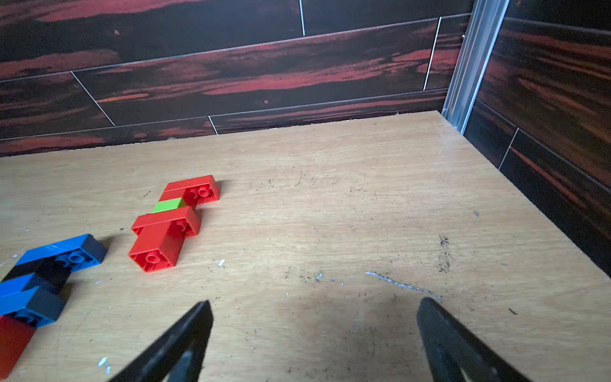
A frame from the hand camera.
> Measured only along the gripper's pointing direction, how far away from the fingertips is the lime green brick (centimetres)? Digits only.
16.7
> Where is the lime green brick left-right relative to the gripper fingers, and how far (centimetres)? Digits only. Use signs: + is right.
-16.9
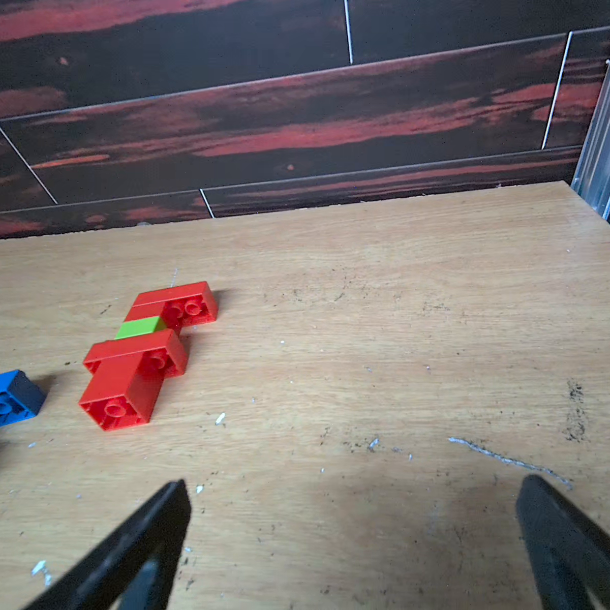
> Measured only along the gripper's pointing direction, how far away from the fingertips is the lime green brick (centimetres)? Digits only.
17.3
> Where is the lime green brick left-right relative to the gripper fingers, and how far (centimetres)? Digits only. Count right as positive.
-16.6
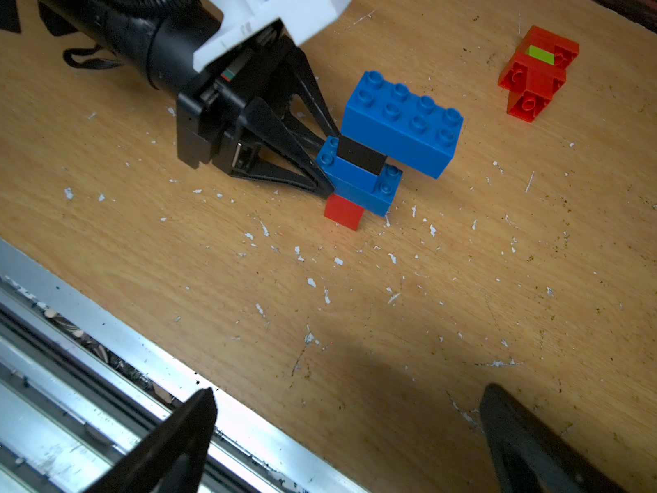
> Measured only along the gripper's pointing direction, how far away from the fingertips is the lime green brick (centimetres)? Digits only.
32.4
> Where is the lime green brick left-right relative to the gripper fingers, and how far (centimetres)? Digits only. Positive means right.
22.4
